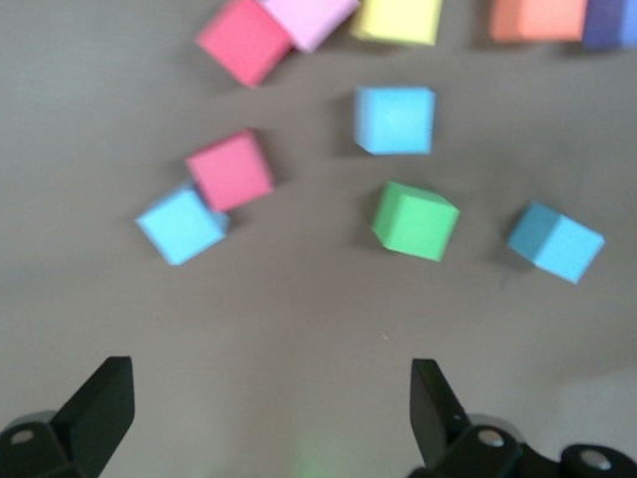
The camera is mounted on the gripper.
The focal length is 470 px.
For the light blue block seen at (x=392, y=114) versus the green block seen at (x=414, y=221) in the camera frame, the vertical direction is up.
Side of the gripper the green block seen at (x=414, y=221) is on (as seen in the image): right
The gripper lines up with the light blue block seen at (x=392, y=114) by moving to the right.
